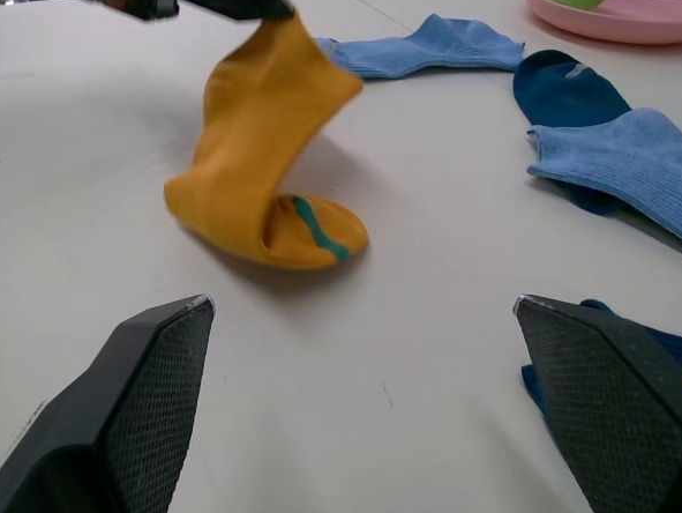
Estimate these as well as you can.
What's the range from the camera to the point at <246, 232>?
18.6 cm.
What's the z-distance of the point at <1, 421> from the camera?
15.8 cm.
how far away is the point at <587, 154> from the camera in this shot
27.0 cm.
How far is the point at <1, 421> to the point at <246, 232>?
11.2 cm.
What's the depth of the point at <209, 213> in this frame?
19.8 cm.
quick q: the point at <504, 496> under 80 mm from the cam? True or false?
False.
